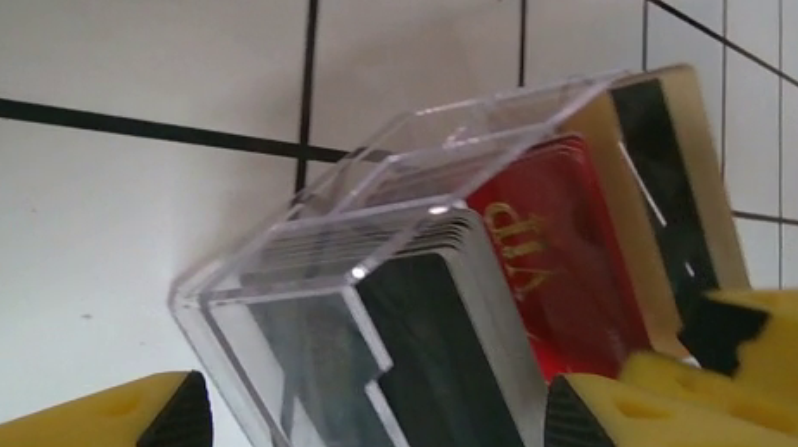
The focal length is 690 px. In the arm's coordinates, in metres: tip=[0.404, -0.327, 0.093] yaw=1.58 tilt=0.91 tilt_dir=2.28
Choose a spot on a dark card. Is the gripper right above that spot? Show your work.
Dark card: at (451, 413)
Going straight down, the gripper lands at: (120, 329)
Gap right in the image ≈ 0.053 m
Gap up in the image ≈ -0.018 m
Image right, in the arm's axes = (cos(yaw), sin(yaw)) = (cos(1.58), sin(1.58)) = (-0.009, 1.000)
Image up, in the arm's axes = (-sin(yaw), cos(yaw)) = (-1.000, -0.009)
Move = gap right × image right + gap up × image up = 0.053 × (-0.009, 1.000) + (-0.018) × (-1.000, -0.009) = (0.018, 0.053) m
Goal = tip + move = (0.404, -0.327) + (0.018, 0.053) = (0.422, -0.274) m
Distance to move = √(0.018² + 0.053²) = 0.056 m
Lined up (within 0.02 m)? 0.056 ≥ 0.02, so no
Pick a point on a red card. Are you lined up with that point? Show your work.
Red card: at (570, 273)
Going straight down, the gripper lands at: (120, 329)
Gap right in the image ≈ 0.089 m
Gap up in the image ≈ 0.010 m
Image right, in the arm's axes = (cos(yaw), sin(yaw)) = (cos(1.58), sin(1.58)) = (-0.009, 1.000)
Image up, in the arm's axes = (-sin(yaw), cos(yaw)) = (-1.000, -0.009)
Move = gap right × image right + gap up × image up = 0.089 × (-0.009, 1.000) + 0.010 × (-1.000, -0.009) = (-0.011, 0.089) m
Goal = tip + move = (0.404, -0.327) + (-0.011, 0.089) = (0.393, -0.238) m
Distance to move = √((-0.011)² + 0.089²) = 0.090 m
Lined up (within 0.02 m)? 0.090 ≥ 0.02, so no
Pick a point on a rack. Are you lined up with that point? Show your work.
Rack: at (335, 309)
Going straight down, the gripper lands at: (120, 329)
Gap right in the image ≈ 0.028 m
Gap up in the image ≈ 0.006 m
Image right, in the arm's axes = (cos(yaw), sin(yaw)) = (cos(1.58), sin(1.58)) = (-0.009, 1.000)
Image up, in the arm's axes = (-sin(yaw), cos(yaw)) = (-1.000, -0.009)
Move = gap right × image right + gap up × image up = 0.028 × (-0.009, 1.000) + 0.006 × (-1.000, -0.009) = (-0.006, 0.028) m
Goal = tip + move = (0.404, -0.327) + (-0.006, 0.028) = (0.398, -0.299) m
Distance to move = √((-0.006)² + 0.028²) = 0.029 m
Lined up (within 0.02 m)? 0.029 ≥ 0.02, so no
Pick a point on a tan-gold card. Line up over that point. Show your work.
Tan-gold card: at (674, 169)
Going straight down, the gripper lands at: (120, 329)
Gap right in the image ≈ 0.113 m
Gap up in the image ≈ 0.037 m
Image right, in the arm's axes = (cos(yaw), sin(yaw)) = (cos(1.58), sin(1.58)) = (-0.009, 1.000)
Image up, in the arm's axes = (-sin(yaw), cos(yaw)) = (-1.000, -0.009)
Move = gap right × image right + gap up × image up = 0.113 × (-0.009, 1.000) + 0.037 × (-1.000, -0.009) = (-0.038, 0.113) m
Goal = tip + move = (0.404, -0.327) + (-0.038, 0.113) = (0.366, -0.214) m
Distance to move = √((-0.038)² + 0.113²) = 0.119 m
Lined up to begin with (within 0.02 m)? 0.119 ≥ 0.02, so no
